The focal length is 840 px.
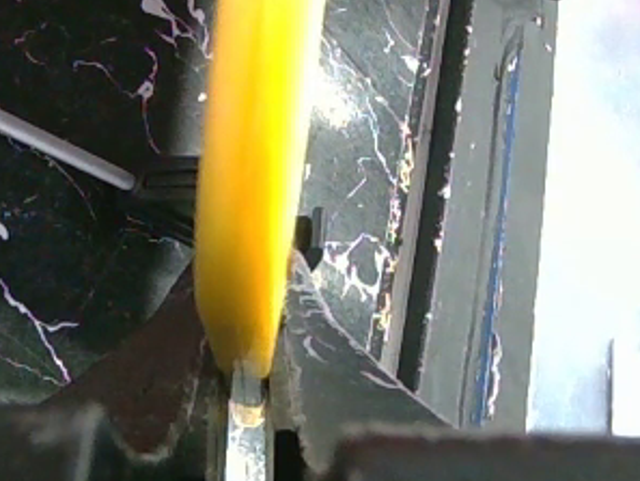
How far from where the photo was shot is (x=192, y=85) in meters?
0.263

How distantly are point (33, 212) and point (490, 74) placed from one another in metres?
0.320

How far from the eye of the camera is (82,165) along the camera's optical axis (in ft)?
0.730

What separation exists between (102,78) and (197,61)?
0.043 m

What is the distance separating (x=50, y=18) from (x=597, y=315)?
0.479 meters

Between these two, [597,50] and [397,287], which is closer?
[397,287]

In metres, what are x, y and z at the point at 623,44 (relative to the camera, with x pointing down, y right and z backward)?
(-0.172, 0.264, -0.738)

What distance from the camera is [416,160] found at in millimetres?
393

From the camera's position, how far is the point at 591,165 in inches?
24.30

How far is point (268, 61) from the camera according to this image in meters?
0.081

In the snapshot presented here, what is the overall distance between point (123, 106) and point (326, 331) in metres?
0.143

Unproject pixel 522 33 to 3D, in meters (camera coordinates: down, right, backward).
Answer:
(-0.127, 0.124, -0.515)

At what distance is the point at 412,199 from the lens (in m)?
0.387

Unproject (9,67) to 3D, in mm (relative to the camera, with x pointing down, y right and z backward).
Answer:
(-43, -78, -204)

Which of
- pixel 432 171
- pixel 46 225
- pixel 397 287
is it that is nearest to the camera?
pixel 46 225

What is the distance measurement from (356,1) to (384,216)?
9.3cm

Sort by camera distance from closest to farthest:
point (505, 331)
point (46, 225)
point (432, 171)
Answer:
point (46, 225)
point (432, 171)
point (505, 331)

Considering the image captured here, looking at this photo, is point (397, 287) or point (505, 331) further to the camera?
point (505, 331)

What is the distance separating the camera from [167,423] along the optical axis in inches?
3.23

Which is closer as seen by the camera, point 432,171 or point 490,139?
point 432,171

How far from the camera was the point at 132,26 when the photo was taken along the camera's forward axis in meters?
0.241

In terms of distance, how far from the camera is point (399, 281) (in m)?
0.372

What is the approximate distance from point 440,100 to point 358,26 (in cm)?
8.6
